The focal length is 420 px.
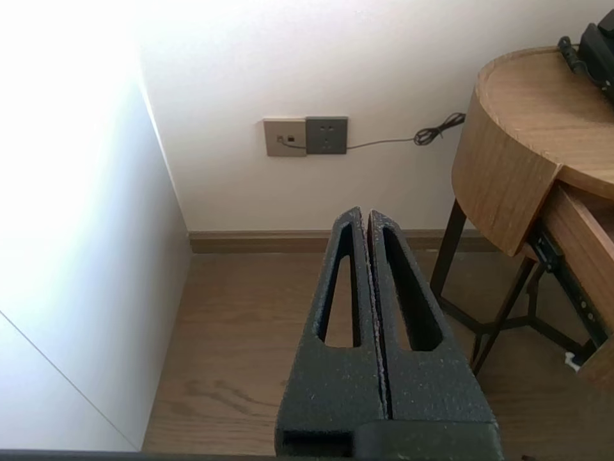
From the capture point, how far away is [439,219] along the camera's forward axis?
3.611 feet

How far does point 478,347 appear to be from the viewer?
884mm

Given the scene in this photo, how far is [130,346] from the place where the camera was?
2.654ft

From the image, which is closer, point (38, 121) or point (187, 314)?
point (38, 121)

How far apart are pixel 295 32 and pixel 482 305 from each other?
763 millimetres

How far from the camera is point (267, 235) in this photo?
115.4 cm

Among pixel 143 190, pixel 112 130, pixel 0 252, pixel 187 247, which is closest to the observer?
pixel 0 252

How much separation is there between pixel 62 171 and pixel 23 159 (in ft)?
0.252

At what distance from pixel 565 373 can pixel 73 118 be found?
1.058 metres

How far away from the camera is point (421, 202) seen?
1054 mm

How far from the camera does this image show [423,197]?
1.042 meters

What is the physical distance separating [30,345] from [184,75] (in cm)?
53.9

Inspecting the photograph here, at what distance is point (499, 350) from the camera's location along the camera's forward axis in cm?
93.0

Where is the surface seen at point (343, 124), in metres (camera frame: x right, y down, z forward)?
(0.080, -0.226, 0.888)

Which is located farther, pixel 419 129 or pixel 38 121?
pixel 419 129

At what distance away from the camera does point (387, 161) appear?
37.75 inches

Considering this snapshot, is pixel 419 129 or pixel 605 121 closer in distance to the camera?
pixel 605 121

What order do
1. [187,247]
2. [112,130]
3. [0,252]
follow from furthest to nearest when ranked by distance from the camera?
[187,247], [112,130], [0,252]

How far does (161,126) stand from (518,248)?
74.2 centimetres

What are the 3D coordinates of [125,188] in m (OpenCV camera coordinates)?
(-0.331, -0.077, 0.784)

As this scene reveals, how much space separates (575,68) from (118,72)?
748 millimetres

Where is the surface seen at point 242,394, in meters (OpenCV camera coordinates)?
(-0.138, 0.356, 0.913)

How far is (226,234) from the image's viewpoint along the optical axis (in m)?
1.157
